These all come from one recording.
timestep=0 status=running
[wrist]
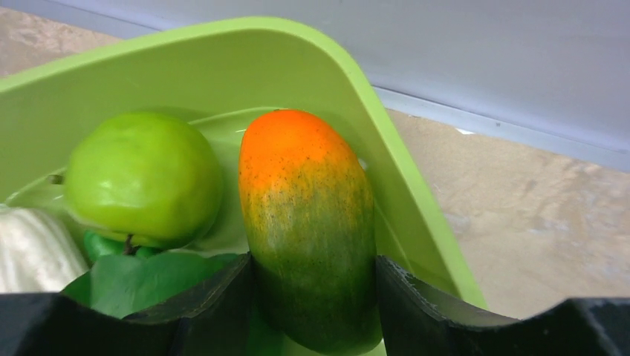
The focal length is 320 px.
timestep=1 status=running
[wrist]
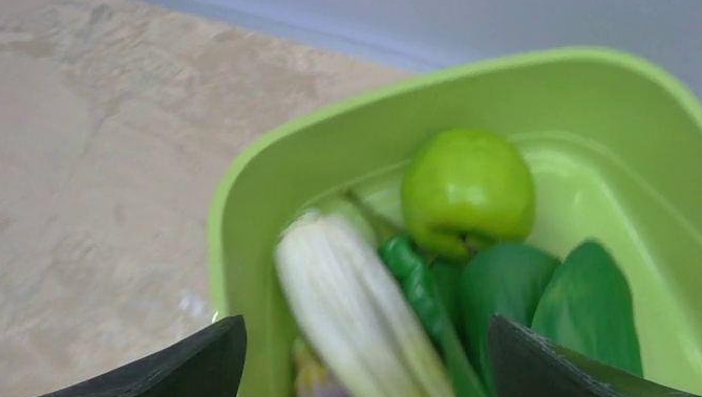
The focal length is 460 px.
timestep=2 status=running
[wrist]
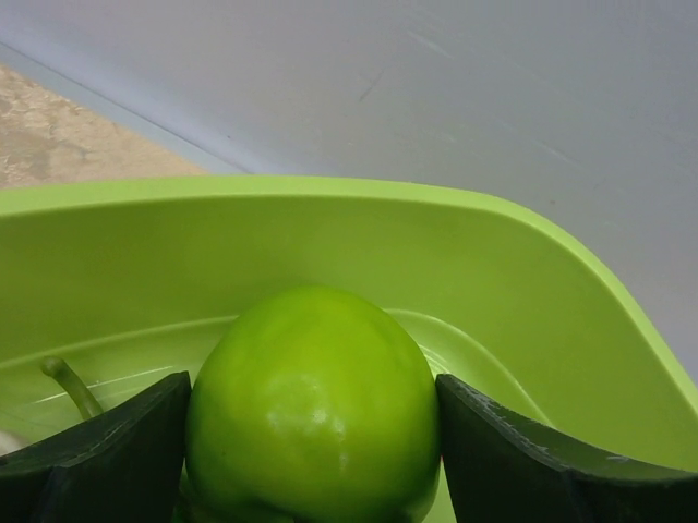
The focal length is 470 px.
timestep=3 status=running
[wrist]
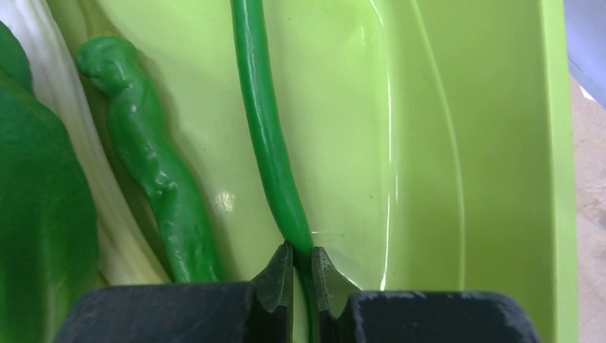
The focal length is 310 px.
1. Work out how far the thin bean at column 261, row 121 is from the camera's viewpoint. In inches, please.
The camera is 5.2 inches from the thin bean at column 261, row 121.
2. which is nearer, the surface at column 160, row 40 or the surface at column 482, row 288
The surface at column 482, row 288.
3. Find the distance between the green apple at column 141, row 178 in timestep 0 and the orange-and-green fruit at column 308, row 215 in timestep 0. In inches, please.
roughly 3.3 inches
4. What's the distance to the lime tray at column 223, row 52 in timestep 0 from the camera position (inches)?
It's roughly 7.0 inches from the lens.
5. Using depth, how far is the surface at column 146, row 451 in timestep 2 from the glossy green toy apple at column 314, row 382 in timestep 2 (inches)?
That's roughly 1.5 inches.
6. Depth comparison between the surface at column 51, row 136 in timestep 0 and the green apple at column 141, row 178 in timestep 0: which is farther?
The surface at column 51, row 136 in timestep 0 is deeper.
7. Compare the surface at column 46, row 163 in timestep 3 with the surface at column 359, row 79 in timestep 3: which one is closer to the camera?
The surface at column 46, row 163 in timestep 3 is closer to the camera.
